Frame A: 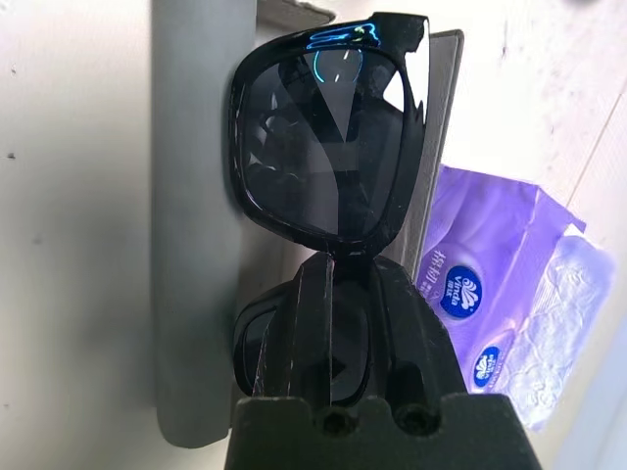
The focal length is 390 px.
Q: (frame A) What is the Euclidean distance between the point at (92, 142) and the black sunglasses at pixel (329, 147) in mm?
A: Just about 69 mm.
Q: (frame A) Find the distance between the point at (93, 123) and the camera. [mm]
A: That's 110 mm.
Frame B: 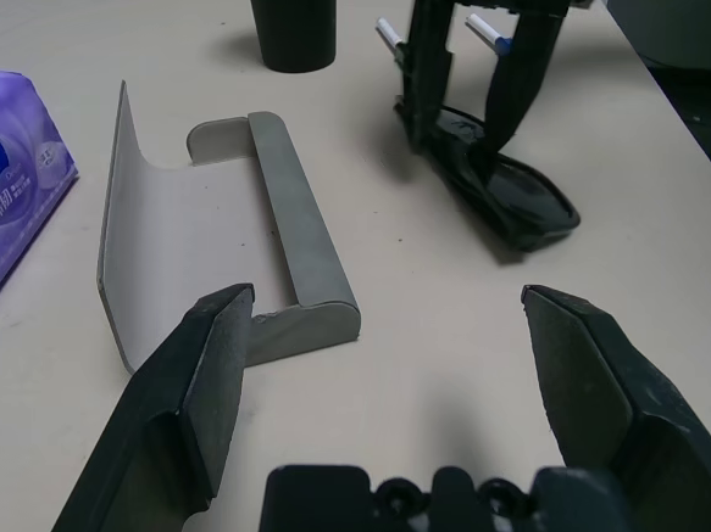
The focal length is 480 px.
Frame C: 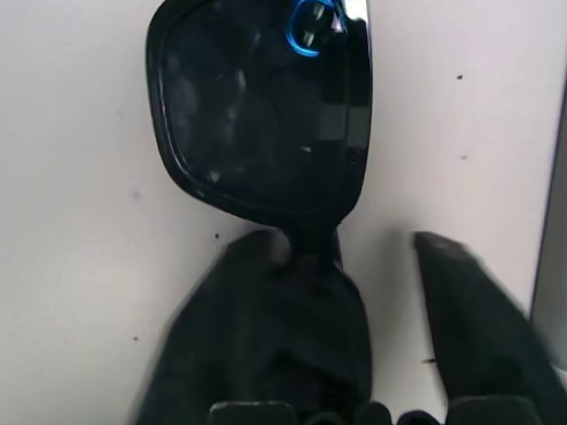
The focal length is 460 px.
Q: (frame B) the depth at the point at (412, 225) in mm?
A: It's 239 mm away.
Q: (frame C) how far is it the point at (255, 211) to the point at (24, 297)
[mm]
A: It's about 72 mm.
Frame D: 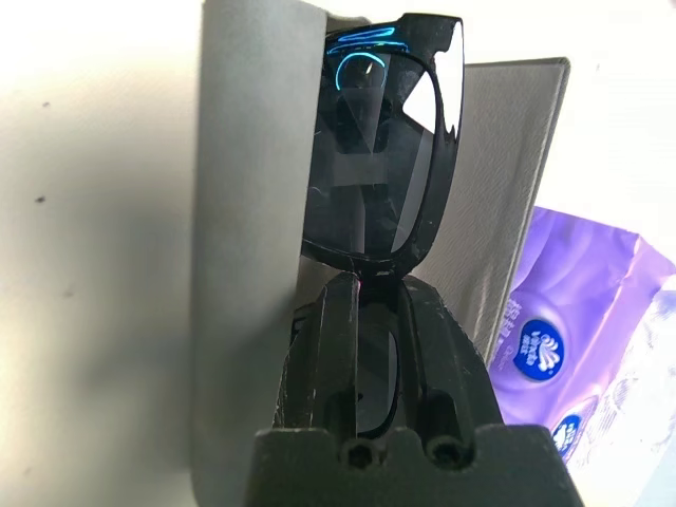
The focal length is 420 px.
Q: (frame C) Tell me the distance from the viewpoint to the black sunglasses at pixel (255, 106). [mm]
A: Looks like 107 mm.
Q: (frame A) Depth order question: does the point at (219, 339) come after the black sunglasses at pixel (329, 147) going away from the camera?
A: Yes.
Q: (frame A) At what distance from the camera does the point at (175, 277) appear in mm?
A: 124 mm from the camera.
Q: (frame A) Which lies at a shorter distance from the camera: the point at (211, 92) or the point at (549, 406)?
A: The point at (211, 92) is closest.
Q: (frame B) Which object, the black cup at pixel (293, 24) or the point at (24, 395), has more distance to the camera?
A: The black cup at pixel (293, 24) is further away.
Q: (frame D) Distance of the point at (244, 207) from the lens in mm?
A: It's roughly 103 mm from the lens.
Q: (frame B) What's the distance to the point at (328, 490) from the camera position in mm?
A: Around 61 mm.
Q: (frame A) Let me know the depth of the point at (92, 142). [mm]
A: 112 mm or so.
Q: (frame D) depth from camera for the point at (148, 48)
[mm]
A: Somewhere near 98 mm.
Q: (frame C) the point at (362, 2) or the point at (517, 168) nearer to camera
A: The point at (362, 2) is closer to the camera.
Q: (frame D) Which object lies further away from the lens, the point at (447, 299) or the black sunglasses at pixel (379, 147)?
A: Farther: the point at (447, 299)
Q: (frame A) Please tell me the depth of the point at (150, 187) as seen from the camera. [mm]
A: 126 mm.
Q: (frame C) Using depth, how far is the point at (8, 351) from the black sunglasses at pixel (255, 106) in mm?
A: It comes to 103 mm.
